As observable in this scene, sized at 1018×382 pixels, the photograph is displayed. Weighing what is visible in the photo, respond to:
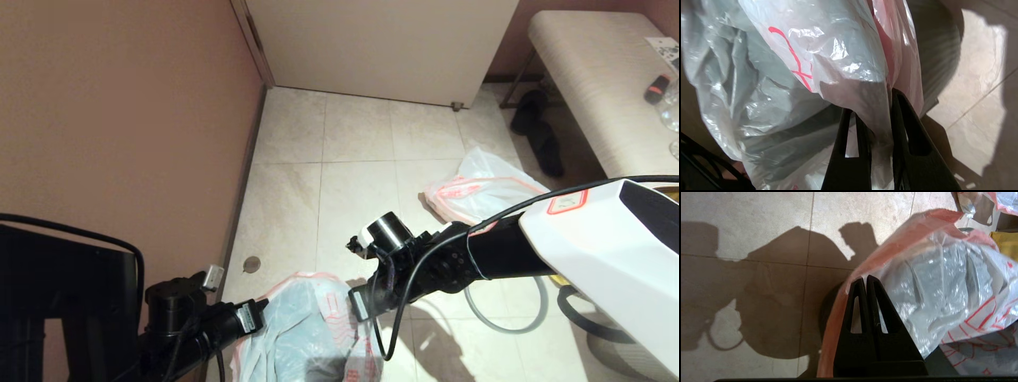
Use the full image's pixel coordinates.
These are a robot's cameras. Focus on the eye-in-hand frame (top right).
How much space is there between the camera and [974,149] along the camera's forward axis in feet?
1.613

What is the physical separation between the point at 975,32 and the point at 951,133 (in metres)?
0.267

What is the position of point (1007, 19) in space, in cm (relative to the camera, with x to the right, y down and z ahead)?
(26.1, -12.4, 31.6)

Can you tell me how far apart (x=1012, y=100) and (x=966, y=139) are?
0.157 meters

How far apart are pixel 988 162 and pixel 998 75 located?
25.6 cm

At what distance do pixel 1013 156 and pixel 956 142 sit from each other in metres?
0.126

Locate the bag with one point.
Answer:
(799, 67)

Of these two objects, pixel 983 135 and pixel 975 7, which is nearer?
pixel 975 7

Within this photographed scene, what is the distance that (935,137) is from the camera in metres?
0.545

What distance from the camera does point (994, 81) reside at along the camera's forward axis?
376 mm

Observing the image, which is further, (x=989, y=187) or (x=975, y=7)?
(x=989, y=187)

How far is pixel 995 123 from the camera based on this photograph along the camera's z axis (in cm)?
42.3

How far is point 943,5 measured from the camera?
1.166ft

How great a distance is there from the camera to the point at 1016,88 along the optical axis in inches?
14.26

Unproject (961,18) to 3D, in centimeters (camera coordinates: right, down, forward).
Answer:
(20.2, -13.7, 35.1)

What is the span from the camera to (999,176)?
1.610 ft

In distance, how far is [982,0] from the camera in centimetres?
32.3
